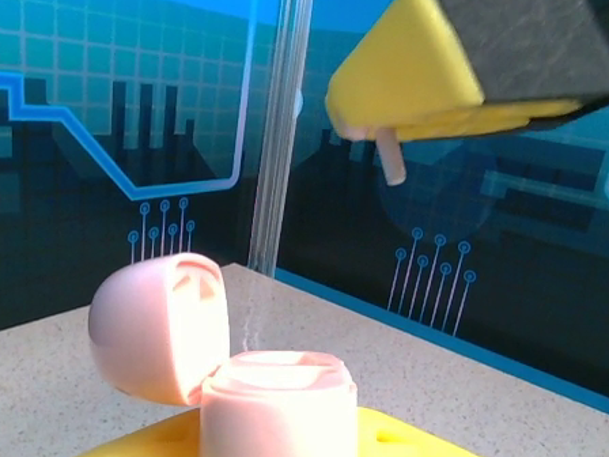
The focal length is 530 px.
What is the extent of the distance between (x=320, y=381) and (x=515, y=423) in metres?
0.60

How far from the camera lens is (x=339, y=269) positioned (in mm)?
904

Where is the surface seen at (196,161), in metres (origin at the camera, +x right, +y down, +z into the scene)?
(-0.164, -0.102, 0.799)

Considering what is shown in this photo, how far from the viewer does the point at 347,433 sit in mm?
62

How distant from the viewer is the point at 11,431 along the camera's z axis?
445mm

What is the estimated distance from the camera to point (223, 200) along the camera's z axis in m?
0.87

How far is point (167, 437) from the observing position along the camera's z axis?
7.2 cm

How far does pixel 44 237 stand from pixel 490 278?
23.47 inches

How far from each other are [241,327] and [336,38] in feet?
1.54

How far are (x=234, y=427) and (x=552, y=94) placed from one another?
0.362ft

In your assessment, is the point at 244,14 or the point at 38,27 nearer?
the point at 38,27

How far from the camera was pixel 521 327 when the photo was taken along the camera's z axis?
745 mm

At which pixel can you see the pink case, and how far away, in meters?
(276,452), 0.057 meters

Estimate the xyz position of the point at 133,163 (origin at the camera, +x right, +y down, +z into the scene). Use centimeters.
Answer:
(-23.1, -8.7, 70.6)

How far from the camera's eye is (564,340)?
0.71 metres

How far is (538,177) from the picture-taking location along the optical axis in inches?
27.82

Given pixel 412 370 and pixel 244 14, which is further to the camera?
pixel 244 14
